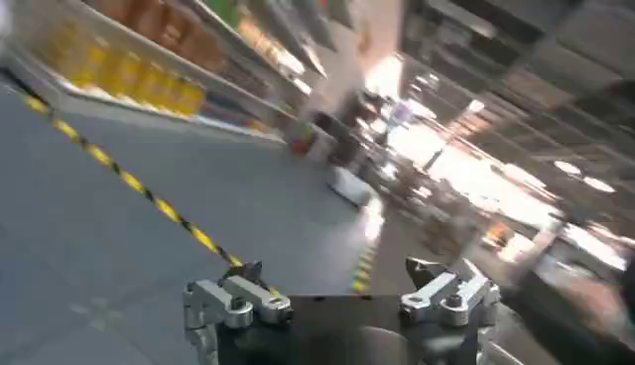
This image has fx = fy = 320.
Using depth, how far is point (231, 342) from point (53, 331)? Answer: Straight line: 60.3 cm.
Which of these two is further from the camera: point (141, 291), point (95, 307)? Answer: Point (141, 291) lies farther out.
Now determine: point (53, 331) or point (231, 342), which is farther from the camera? Answer: Probably point (53, 331).
